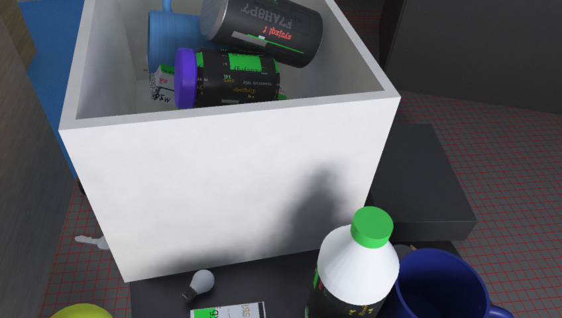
[request] How far off is the jar at column 224, row 77 from whoever took this picture, in centimeters?
[reply] 37.6
[request] How far off is the key at column 95, row 242 from whoever took this picture, in centimeters?
[reply] 46.9
[request] How far off is the spot at pixel column 409, row 239 from whoever took this picture, in centimeters?
[reply] 49.7
[request] How far off is the box at column 419, row 188 from whoever took this picture, in centimeters?
[reply] 50.7
[request] How far off is the spot at pixel column 506, row 126 from whoever took this picture, in centimeters?
[reply] 67.0
[request] How far off is the spot at pixel column 462, row 265 from whoever took this picture, in centimeters?
[reply] 38.1
